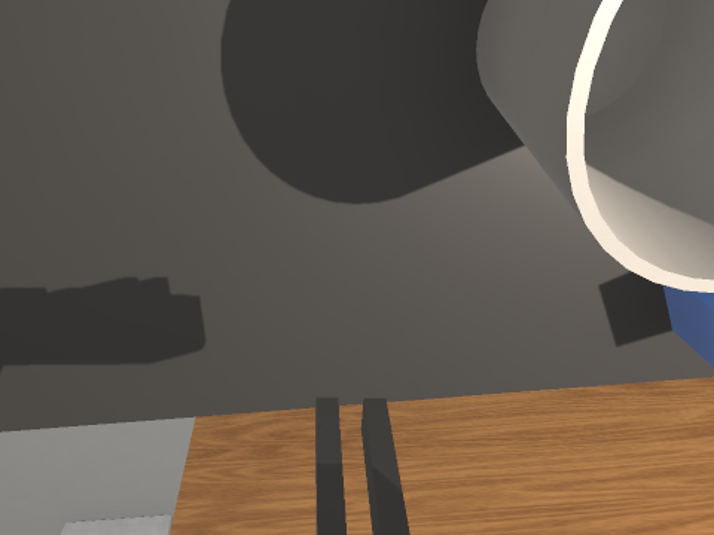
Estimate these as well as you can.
The cup @ column 655, row 127 appears at a camera distance of 6.2 inches.
From where the picture was taken, pixel column 91, row 403 is about 8.5 inches away.
In camera coordinates, pixel column 557, row 222 has a depth of 7.8 inches.
From the lens, pixel column 519, row 26 is about 4.6 inches away.
The distance of the cup @ column 655, row 127 from pixel column 505, row 284 is about 3.1 inches.
